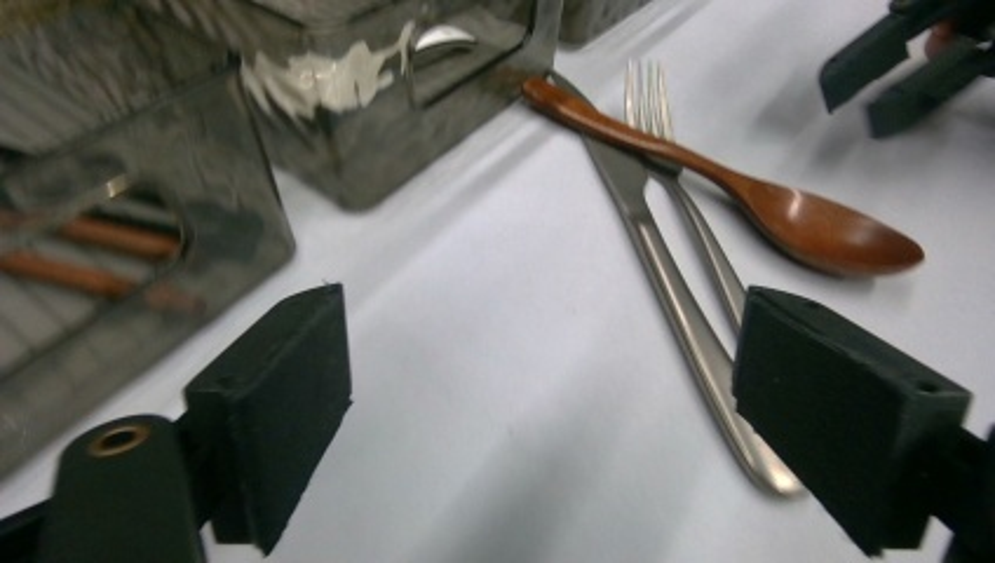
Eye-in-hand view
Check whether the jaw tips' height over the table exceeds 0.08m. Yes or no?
No.
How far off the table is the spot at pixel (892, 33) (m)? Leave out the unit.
0.053
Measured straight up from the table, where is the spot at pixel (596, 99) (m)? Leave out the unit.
0.000
